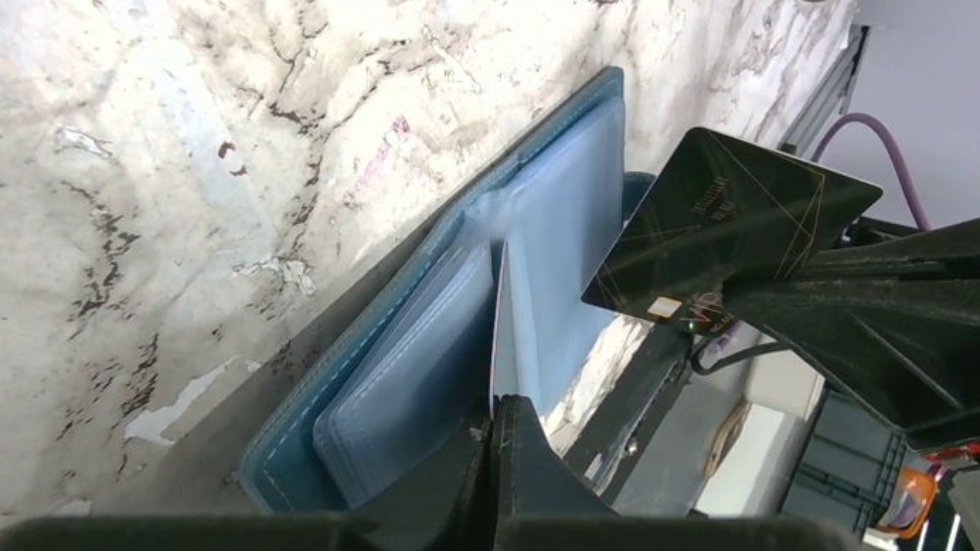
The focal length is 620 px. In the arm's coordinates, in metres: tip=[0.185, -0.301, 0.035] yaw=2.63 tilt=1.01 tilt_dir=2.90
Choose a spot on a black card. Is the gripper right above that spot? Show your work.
Black card: at (745, 207)
Spot straight below the gripper: (417, 371)
Offset right in the image ≈ 0.075 m
Offset up in the image ≈ 0.032 m
Image right, in the arm's axes = (cos(yaw), sin(yaw)) = (cos(2.63), sin(2.63)) = (-0.872, 0.490)
Image up, in the arm's axes = (-sin(yaw), cos(yaw)) = (-0.490, -0.872)
Move = offset right × image right + offset up × image up = 0.075 × (-0.872, 0.490) + 0.032 × (-0.490, -0.872) = (-0.081, 0.009) m
Target = tip + move = (0.185, -0.301) + (-0.081, 0.009) = (0.104, -0.292) m
Length of the move = √((-0.081)² + 0.009²) = 0.081 m
Lined up (within 0.02 m)? 0.081 ≥ 0.02, so no
